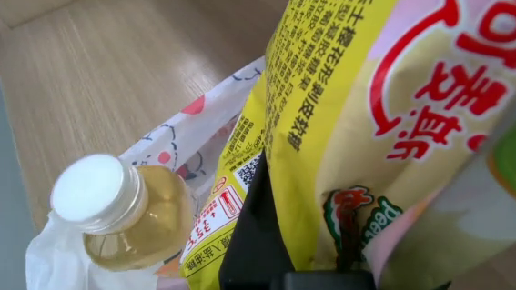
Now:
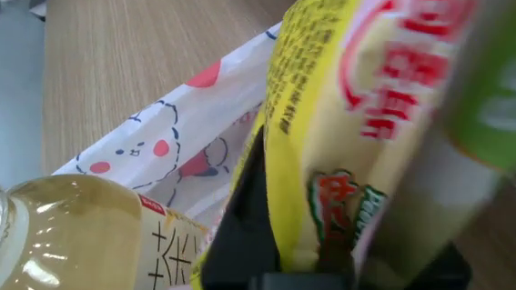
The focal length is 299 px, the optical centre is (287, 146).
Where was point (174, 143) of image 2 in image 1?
[173, 153]
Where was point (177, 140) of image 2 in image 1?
[175, 151]
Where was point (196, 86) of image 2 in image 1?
[189, 113]
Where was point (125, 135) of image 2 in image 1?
[138, 150]
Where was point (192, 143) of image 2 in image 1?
[184, 153]
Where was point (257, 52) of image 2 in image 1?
[228, 89]
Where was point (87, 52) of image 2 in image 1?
[53, 90]
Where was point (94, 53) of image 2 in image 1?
[60, 91]
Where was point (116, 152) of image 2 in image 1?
[132, 163]
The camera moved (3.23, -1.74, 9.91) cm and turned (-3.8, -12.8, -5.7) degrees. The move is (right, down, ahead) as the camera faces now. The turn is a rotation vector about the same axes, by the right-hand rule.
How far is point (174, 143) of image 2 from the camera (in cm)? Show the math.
Same point in image 1: (173, 153)
Lens distortion: small
With the camera's turn undone = (173, 153) rotated by (3.8, 12.8, 5.7) degrees = (245, 126)
Shift in x = 245 − 174 = 71 px
Pixels from centre = 245 − 287 = -42 px
Depth = (focal length × move right − pixels from centre × move ahead) ÷ shift = (299 × 3.23 − (-42) × 9.91) ÷ 71 = (965.77 − (-416.22)) ÷ 71 = 1381.99 ÷ 71 = 19.5 cm
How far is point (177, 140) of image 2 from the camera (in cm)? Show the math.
Same point in image 1: (175, 151)
Lens distortion: small
With the camera's turn undone = (175, 151) rotated by (3.8, 12.8, 5.7) degrees = (247, 124)
Shift in x = 247 − 177 = 70 px
Pixels from centre = 247 − 287 = -40 px
Depth = (focal length × move right − pixels from centre × move ahead) ÷ shift = (299 × 3.23 − (-40) × 9.91) ÷ 70 = (965.77 − (-396.4)) ÷ 70 = 1362.17 ÷ 70 = 19.5 cm
